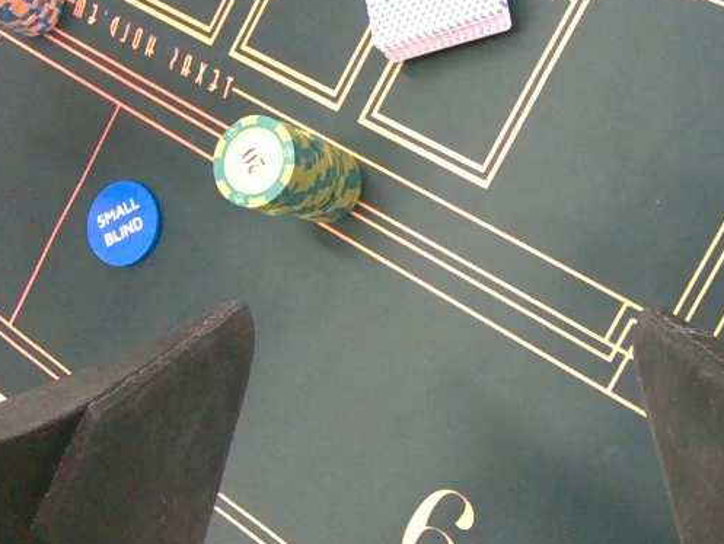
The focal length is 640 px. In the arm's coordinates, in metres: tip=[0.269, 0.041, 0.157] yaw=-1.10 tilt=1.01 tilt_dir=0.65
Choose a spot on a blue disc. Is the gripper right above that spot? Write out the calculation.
Blue disc: at (126, 218)
Spot straight below the gripper: (536, 320)
Gap right in the image ≈ -0.231 m
Gap up in the image ≈ 0.057 m
Image right, in the arm's axes = (cos(yaw), sin(yaw)) = (cos(-1.10), sin(-1.10)) = (0.454, -0.891)
Image up, in the arm's axes = (-sin(yaw), cos(yaw)) = (0.891, 0.454)
Move = gap right × image right + gap up × image up = -0.231 × (0.454, -0.891) + 0.057 × (0.891, 0.454) = (-0.054, 0.232) m
New position = tip + move = (0.269, 0.041) + (-0.054, 0.232) = (0.215, 0.273) m
Length of the move = √((-0.054)² + 0.232²) = 0.238 m
Lined up (within 0.02 m)? 0.238 ≥ 0.02, so no
